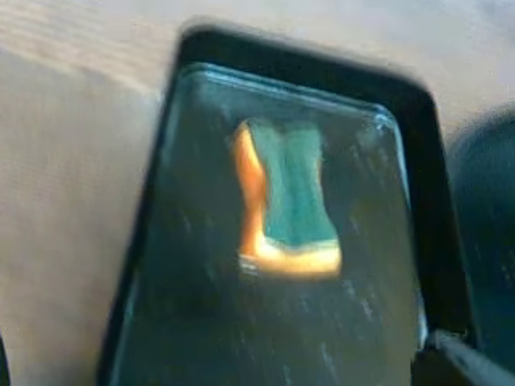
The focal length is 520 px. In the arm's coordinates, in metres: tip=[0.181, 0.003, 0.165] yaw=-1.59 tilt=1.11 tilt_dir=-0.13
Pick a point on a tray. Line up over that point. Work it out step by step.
Tray: at (160, 287)
Where the gripper would land: below the image
Gap right in the image ≈ 0.009 m
Gap up in the image ≈ 0.093 m
Image right, in the arm's axes = (cos(yaw), sin(yaw)) = (cos(-1.59), sin(-1.59)) = (-0.019, -1.000)
Image up, in the arm's axes = (-sin(yaw), cos(yaw)) = (1.000, -0.019)
Move = gap right * image right + gap up * image up = 0.009 * (-0.019, -1.000) + 0.093 * (1.000, -0.019) = (0.093, -0.011) m
Target = tip + move = (0.181, 0.003) + (0.093, -0.011) = (0.274, -0.008) m
Length of the move = sqrt(0.093^2 + (-0.011)^2) = 0.094 m
Lined up already (within 0.02 m)? 0.094 >= 0.02, so no
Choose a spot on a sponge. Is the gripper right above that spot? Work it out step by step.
Sponge: at (288, 200)
Where the gripper would land: below the image
Gap right in the image ≈ 0.076 m
Gap up in the image ≈ 0.140 m
Image right, in the arm's axes = (cos(yaw), sin(yaw)) = (cos(-1.59), sin(-1.59)) = (-0.019, -1.000)
Image up, in the arm's axes = (-sin(yaw), cos(yaw)) = (1.000, -0.019)
Move = gap right * image right + gap up * image up = 0.076 * (-0.019, -1.000) + 0.140 * (1.000, -0.019) = (0.139, -0.079) m
Target = tip + move = (0.181, 0.003) + (0.139, -0.079) = (0.320, -0.076) m
Length of the move = sqrt(0.139^2 + (-0.079)^2) = 0.160 m
Lined up (within 0.02 m)? 0.160 >= 0.02, so no
